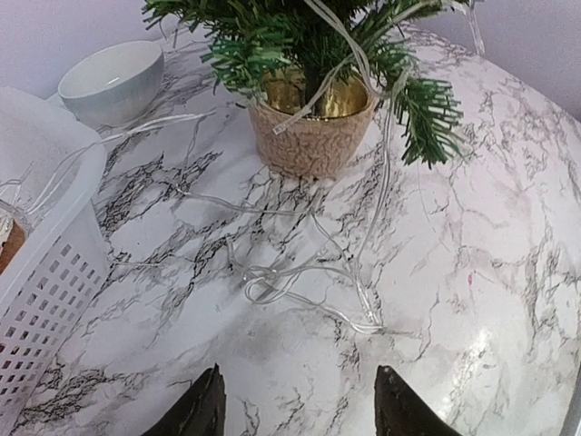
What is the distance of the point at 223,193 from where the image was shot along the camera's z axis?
24.4 centimetres

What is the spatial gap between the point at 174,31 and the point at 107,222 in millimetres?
408

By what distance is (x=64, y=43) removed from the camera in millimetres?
310

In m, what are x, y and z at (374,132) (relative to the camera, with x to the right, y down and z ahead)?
(0.081, -0.095, 0.300)

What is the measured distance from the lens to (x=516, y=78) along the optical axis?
1.501 ft

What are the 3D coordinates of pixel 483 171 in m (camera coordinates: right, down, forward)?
(0.201, -0.057, 0.284)

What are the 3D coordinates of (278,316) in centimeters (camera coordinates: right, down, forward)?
(-1.2, 6.0, 19.2)

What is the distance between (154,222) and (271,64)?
163 millimetres

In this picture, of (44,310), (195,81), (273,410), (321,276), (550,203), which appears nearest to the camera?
(44,310)

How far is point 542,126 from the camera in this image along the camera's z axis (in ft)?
1.19

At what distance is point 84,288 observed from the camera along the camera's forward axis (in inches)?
6.26

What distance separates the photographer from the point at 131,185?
24.3cm

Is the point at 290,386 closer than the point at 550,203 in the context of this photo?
Yes

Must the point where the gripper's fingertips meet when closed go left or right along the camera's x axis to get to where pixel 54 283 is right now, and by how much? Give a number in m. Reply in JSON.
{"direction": "left", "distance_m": 0.127}

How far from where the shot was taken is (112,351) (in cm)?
16.8

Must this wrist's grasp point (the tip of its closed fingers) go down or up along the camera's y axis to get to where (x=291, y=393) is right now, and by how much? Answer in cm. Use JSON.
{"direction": "down", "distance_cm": 4.9}

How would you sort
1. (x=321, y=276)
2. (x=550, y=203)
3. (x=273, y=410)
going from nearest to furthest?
(x=273, y=410)
(x=321, y=276)
(x=550, y=203)

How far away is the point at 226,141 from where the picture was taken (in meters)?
0.28

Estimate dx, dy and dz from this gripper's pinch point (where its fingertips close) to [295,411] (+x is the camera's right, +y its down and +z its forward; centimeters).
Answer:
(-0.1, 5.8, 6.6)

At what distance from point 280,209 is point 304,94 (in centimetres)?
9.0

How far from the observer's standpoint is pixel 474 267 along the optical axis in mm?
219

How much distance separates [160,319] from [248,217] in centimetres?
10.0

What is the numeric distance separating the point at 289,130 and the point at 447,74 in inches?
14.04

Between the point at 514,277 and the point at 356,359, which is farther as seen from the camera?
the point at 514,277

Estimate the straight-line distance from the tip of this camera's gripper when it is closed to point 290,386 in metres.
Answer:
0.09

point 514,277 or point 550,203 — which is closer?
point 514,277

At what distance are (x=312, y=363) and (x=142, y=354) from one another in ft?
0.36
